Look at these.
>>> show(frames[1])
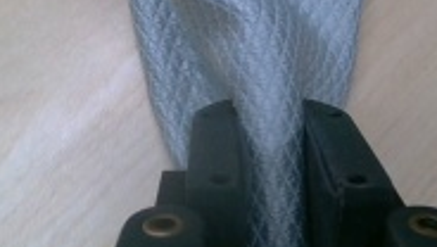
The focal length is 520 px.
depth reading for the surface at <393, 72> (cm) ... 12.9
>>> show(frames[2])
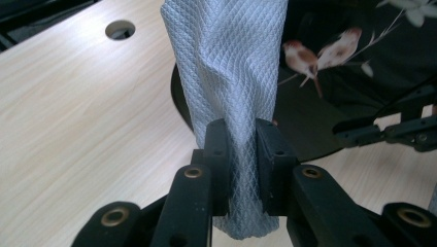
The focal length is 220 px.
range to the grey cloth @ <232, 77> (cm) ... 9.1
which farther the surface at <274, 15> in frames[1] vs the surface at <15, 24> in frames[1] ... surface at <15, 24> in frames[1]
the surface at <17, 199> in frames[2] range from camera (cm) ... 25.3
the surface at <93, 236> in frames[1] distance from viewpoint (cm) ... 11.1
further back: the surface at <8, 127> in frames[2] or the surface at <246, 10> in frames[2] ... surface at <8, 127> in frames[2]
